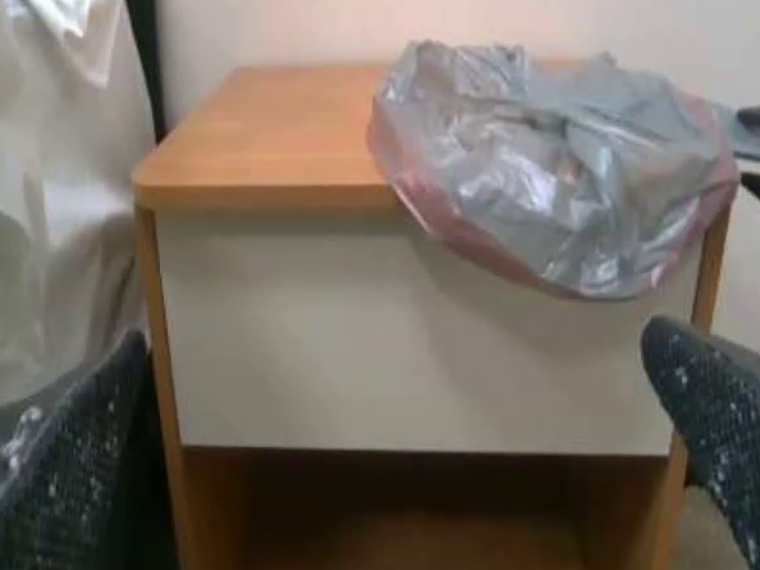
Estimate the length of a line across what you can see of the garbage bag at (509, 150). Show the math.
Real size ≈ 22.9 cm
Endpoints: (373, 108), (716, 216)
Size in pixels = √((716 - 373)² + (216 - 108)²) = 360 px
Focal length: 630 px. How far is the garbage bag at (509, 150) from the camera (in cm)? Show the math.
Depth = focal length × real size / size in pixels = 630 × 22.9 / 360 = 40.1 cm
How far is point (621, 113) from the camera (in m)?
0.426
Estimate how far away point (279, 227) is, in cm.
43.5
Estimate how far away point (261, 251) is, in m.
0.442
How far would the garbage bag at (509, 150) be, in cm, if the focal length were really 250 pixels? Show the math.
Depth = focal length × real size / size in pixels = 250 × 22.9 / 360 = 15.9 cm
